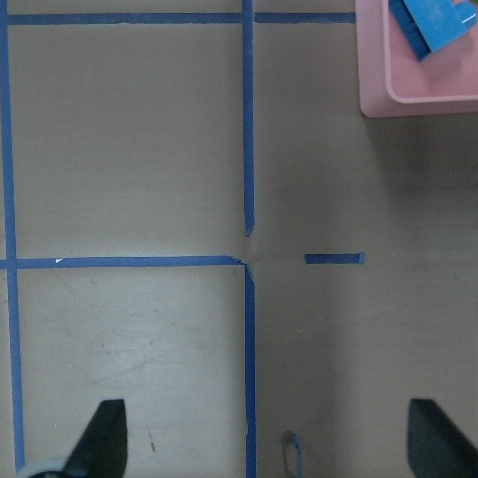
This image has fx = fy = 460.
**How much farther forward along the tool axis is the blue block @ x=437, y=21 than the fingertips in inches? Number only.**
11.5

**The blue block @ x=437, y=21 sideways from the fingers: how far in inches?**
6.8 right

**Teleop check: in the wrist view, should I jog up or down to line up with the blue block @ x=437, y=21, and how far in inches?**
9.0 up

